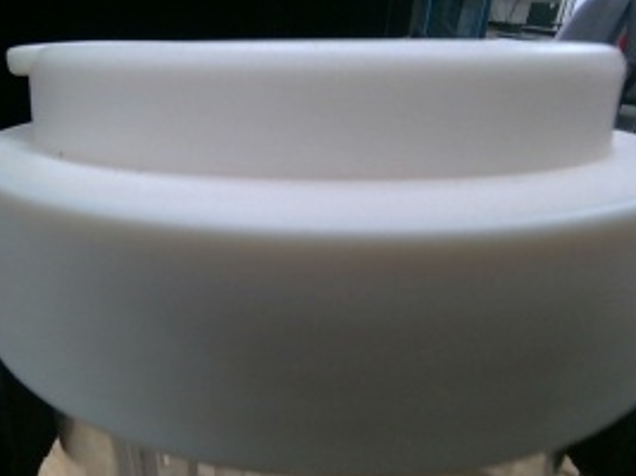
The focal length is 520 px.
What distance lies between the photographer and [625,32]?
3.218 meters

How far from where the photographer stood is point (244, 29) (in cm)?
150.0

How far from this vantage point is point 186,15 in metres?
1.308

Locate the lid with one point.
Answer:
[332, 248]

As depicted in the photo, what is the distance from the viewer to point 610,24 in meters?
3.143
